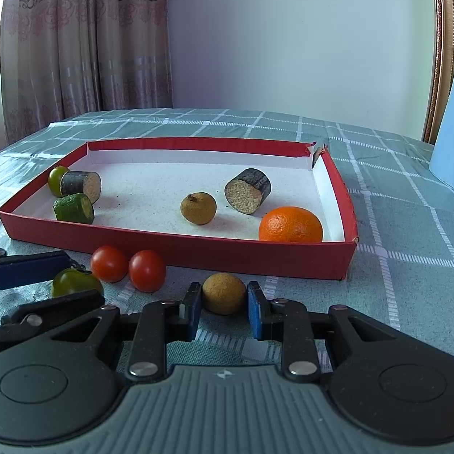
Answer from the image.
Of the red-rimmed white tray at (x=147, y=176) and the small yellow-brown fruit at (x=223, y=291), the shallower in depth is the small yellow-brown fruit.
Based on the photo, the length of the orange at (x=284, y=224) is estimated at 4.2 cm.
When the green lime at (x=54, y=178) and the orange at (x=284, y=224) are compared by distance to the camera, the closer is the orange.
